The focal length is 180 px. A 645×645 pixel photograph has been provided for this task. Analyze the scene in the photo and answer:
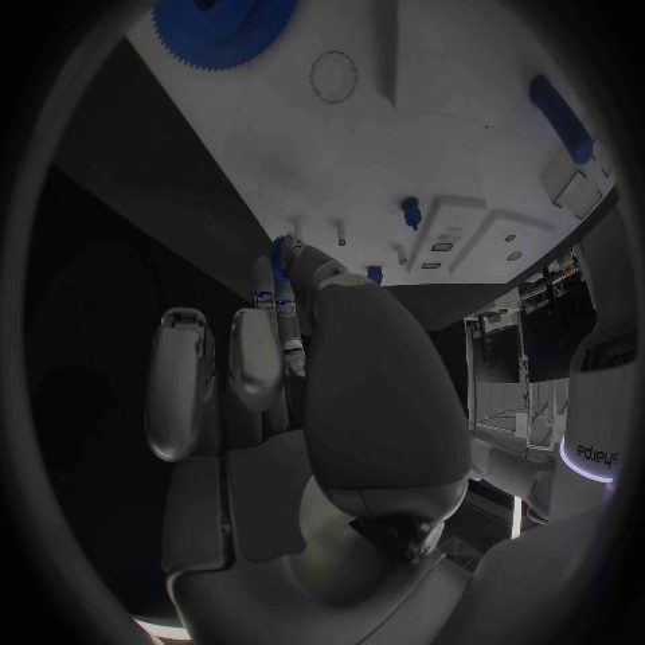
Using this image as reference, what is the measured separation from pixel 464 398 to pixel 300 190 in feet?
5.102

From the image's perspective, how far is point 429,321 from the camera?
0.507 meters

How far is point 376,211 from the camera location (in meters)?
0.143

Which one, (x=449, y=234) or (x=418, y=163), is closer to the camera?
(x=418, y=163)

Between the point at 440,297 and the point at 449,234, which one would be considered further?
the point at 440,297

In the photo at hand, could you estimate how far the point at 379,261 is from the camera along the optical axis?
0.217 m

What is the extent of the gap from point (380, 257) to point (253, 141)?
0.171 metres

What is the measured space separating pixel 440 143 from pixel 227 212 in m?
0.176

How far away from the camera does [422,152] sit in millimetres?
87

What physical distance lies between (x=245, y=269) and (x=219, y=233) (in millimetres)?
77

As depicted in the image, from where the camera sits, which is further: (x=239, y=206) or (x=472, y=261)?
(x=472, y=261)

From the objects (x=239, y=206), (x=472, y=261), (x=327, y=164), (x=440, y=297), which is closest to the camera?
(x=327, y=164)

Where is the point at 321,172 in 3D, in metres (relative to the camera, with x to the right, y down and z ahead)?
(0.002, -0.085, 0.112)

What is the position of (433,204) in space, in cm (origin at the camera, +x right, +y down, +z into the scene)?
(9.9, -8.1, 12.5)

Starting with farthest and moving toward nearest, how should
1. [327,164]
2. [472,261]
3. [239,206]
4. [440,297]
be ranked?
1. [440,297]
2. [472,261]
3. [239,206]
4. [327,164]

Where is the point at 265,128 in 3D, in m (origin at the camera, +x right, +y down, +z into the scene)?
(-0.032, -0.092, 0.081)

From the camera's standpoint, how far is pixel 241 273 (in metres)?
0.257

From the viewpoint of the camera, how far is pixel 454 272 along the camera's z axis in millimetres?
202

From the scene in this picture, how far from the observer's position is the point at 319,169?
110 millimetres

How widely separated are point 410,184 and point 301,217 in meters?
0.095

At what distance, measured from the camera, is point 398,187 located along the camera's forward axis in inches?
4.60

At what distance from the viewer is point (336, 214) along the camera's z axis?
0.149 m

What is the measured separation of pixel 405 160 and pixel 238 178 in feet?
0.393
